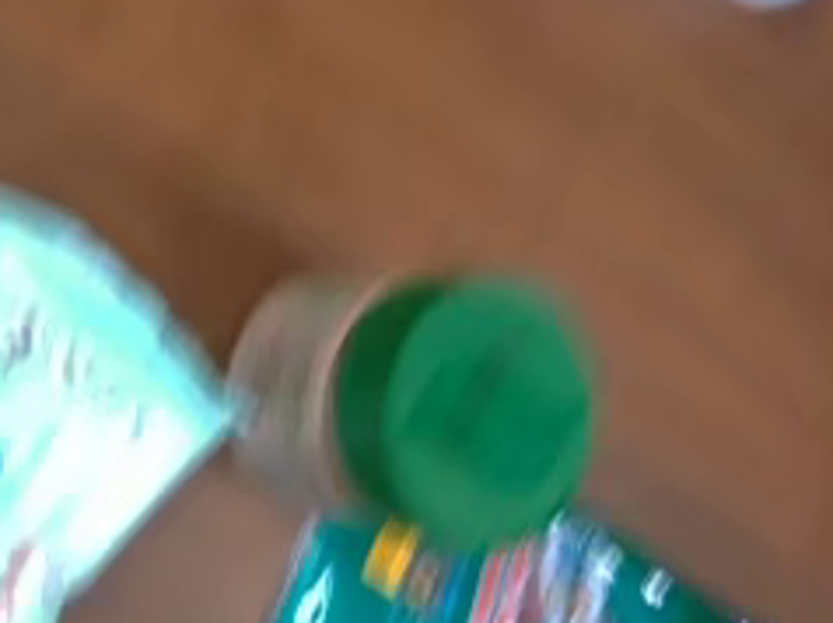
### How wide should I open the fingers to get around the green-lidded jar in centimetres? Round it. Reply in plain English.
Around 5 cm, I'd say.

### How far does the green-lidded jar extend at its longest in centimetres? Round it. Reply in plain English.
9 cm end to end.

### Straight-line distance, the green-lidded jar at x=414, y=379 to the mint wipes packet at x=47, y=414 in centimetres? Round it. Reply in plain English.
About 9 cm apart.

